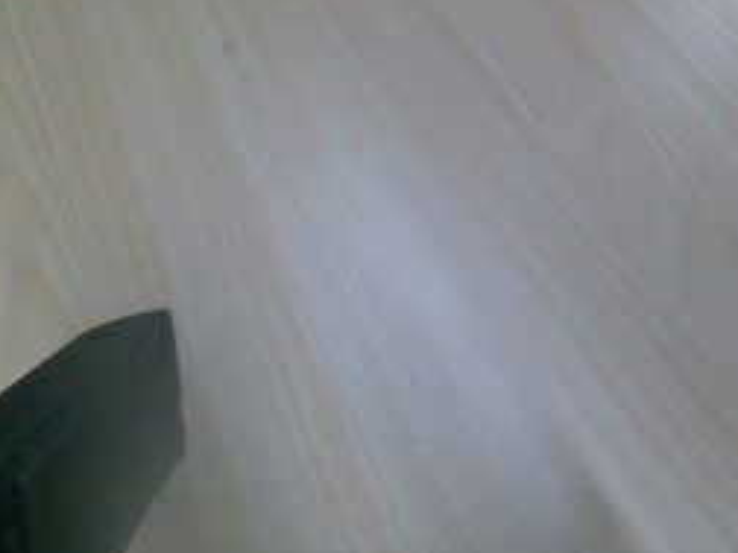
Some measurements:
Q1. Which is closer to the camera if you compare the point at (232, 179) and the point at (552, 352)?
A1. the point at (552, 352)

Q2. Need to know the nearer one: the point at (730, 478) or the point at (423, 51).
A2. the point at (730, 478)

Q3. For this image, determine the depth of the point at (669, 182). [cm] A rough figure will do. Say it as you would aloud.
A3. eighteen centimetres

